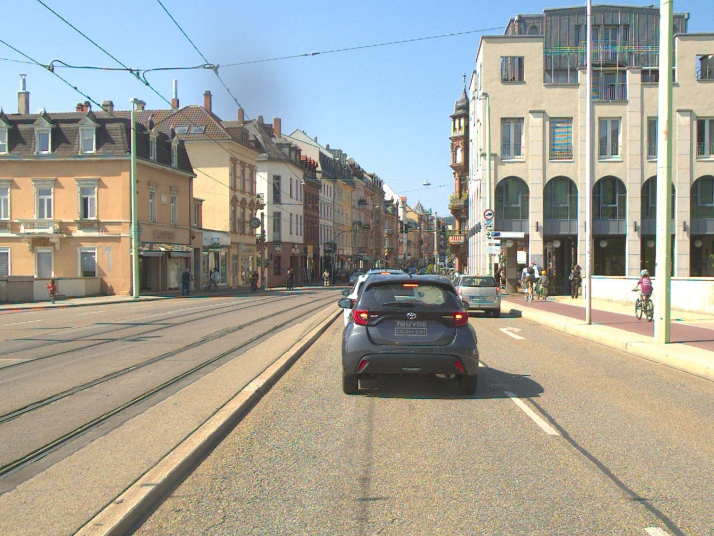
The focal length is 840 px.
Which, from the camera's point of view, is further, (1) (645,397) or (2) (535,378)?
(2) (535,378)

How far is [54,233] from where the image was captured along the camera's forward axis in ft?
171

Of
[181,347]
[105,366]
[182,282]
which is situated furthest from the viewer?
[182,282]

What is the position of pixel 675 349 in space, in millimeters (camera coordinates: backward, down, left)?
(-14773, 1384, -5717)

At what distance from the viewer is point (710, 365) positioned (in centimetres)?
1267

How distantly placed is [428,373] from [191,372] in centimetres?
356

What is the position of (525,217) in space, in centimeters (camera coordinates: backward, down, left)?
(-4931, -289, -1001)

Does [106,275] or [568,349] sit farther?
[106,275]

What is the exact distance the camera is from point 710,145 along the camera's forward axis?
160 ft

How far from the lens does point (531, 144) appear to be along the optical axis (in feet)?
160

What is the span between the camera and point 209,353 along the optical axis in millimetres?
15312

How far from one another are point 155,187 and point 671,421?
5081 cm

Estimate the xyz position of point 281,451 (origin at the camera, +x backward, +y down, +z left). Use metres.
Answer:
(-7.24, 1.50, 0.65)

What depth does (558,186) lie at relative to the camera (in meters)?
49.2

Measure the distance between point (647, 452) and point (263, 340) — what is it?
12.0m

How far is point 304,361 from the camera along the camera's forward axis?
1423 cm

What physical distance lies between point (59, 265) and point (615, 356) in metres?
44.0

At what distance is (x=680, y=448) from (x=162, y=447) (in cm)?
448

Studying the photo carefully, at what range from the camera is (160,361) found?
14.1 metres

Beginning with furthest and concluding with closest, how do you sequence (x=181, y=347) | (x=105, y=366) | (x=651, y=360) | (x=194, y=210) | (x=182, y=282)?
(x=194, y=210) → (x=182, y=282) → (x=181, y=347) → (x=651, y=360) → (x=105, y=366)

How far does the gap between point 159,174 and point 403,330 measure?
161 feet

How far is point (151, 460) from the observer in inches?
252

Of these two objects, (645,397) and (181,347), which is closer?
(645,397)
